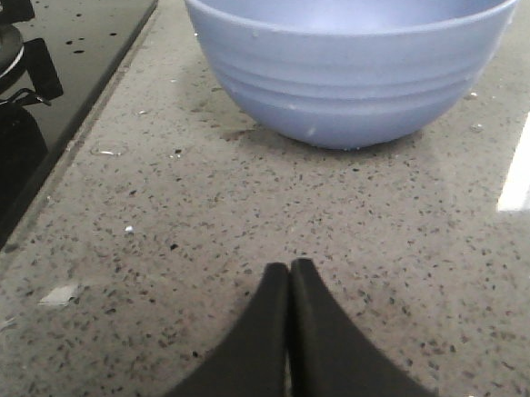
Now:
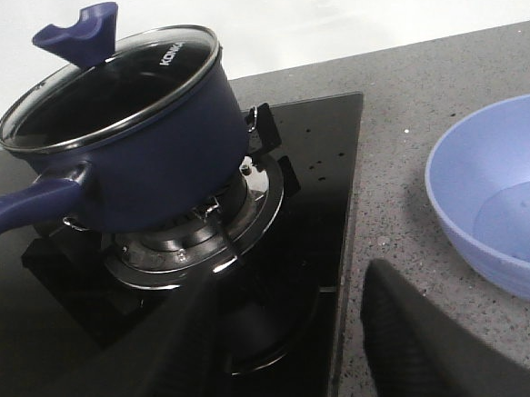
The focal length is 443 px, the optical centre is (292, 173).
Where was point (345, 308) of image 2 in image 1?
[61, 171]
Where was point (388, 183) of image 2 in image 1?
[165, 64]
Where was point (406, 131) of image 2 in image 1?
hidden
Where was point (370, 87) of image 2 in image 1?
out of view
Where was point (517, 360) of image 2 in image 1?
[276, 208]
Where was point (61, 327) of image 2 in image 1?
out of view
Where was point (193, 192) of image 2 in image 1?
out of view
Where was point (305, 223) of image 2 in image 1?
[36, 90]
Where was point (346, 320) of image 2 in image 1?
[59, 182]
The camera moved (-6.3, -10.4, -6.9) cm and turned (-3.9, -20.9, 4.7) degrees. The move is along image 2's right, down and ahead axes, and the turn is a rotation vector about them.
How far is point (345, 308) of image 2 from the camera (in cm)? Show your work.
In image 1: (61, 171)
Lens distortion: small
Corrected for the turn = (61, 171) rotated by (3.9, 20.9, -4.7) degrees = (240, 153)
Shift in y = 153 - 308 = -155 px
Pixels from centre = 153 - 173 = -20 px
Depth = (focal length × move down - pixels from centre × move ahead) / shift = (443 × (-10.4) - (-20) × (-6.9)) / (-155) = (-4607.2 - 138) / (-155) = -4745.2 / (-155) = 30.6 cm
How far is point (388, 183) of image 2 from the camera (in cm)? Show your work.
In image 1: (165, 64)
Lens distortion: small
Corrected for the turn = (165, 64) rotated by (3.9, 20.9, -4.7) degrees = (320, 40)
Shift in y = 40 - 183 = -143 px
Pixels from centre = 40 - 173 = -133 px
Depth = (focal length × move down - pixels from centre × move ahead) / shift = (443 × (-10.4) - (-133) × (-6.9)) / (-143) = (-4607.2 - 917.7) / (-143) = -5524.9 / (-143) = 38.6 cm
